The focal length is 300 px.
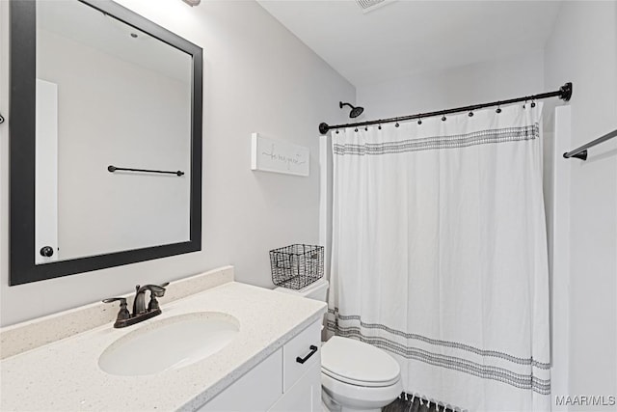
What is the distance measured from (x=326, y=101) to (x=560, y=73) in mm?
1453

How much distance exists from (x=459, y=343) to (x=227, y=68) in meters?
2.06

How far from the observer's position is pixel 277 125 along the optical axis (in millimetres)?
1823

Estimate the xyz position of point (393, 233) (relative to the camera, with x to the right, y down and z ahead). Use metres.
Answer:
(0.59, 0.19, 2.05)

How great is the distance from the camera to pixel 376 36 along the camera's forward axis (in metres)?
1.94

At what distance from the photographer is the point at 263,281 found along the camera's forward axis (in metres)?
1.72

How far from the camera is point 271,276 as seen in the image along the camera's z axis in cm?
178

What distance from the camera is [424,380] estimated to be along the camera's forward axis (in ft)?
6.41

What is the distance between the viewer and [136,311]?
1012mm

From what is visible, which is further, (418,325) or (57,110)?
(418,325)

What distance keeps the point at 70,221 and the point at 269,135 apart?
42.0 inches

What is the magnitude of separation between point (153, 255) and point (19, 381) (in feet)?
1.70

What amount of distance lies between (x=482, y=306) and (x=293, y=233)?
1.23 metres

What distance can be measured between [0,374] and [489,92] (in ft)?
9.61

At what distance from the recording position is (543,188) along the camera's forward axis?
5.53ft

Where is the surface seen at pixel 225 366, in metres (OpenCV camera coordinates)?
(-0.21, 0.39, 0.74)

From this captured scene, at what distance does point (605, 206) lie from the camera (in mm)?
1073

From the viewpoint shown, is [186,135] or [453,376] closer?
[186,135]

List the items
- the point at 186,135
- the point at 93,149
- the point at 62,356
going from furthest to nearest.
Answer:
the point at 186,135 > the point at 93,149 > the point at 62,356

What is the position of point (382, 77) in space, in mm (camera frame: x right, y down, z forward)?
(637, -1108, 2582)

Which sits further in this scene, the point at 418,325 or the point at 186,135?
the point at 418,325

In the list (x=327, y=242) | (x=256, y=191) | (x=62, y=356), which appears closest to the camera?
(x=62, y=356)

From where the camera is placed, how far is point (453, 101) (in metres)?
2.40
